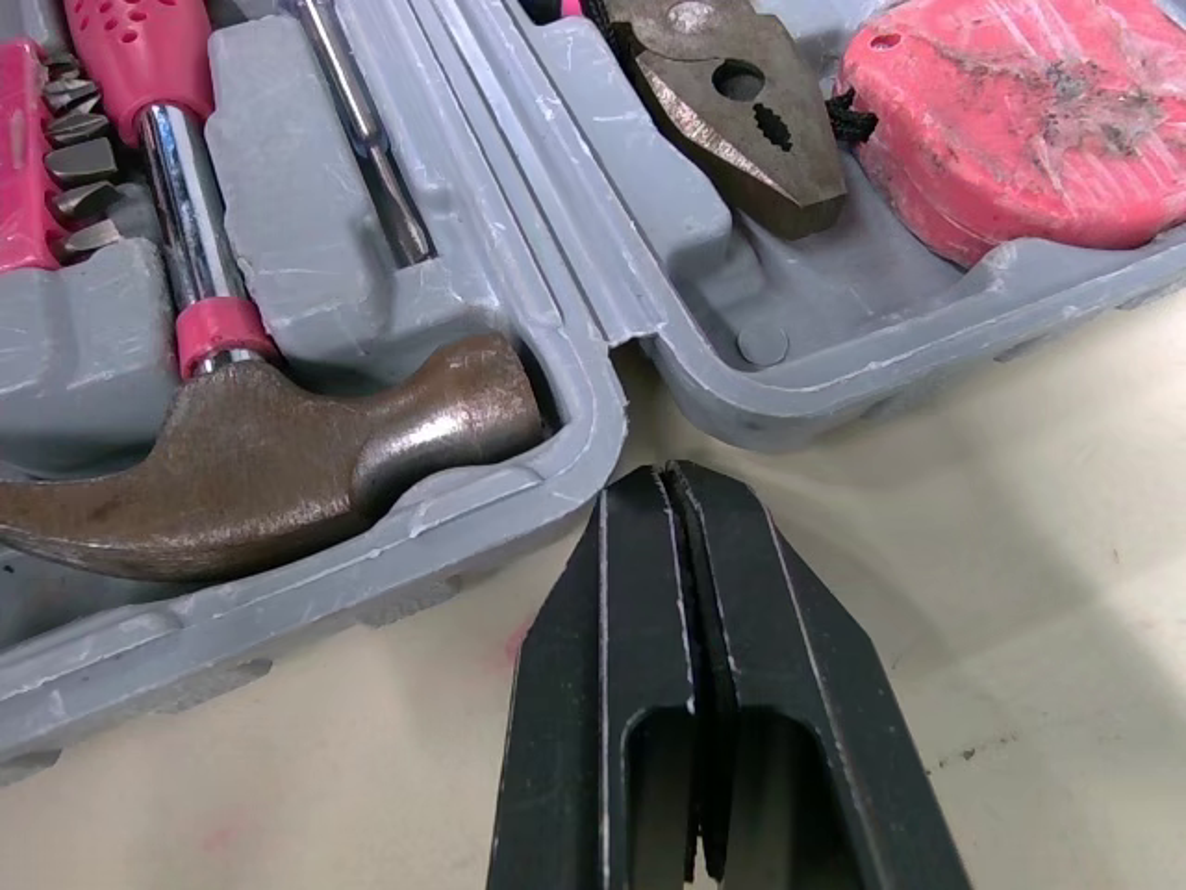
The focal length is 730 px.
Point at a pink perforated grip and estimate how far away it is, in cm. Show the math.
Location: (141, 47)
Edge pixels: (88, 73), (208, 70)
Span in the image = √((208 - 88)² + (73 - 70)²) = 120 px
Real span ≈ 1.9 cm
Distance = focal length × real span / span in the image = 730 × 1.9 / 120 = 11.6 cm
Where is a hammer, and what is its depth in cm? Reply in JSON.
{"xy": [265, 471], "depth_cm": 8.7}
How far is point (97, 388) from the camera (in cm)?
9.4
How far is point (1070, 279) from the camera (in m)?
0.103
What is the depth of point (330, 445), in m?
0.088
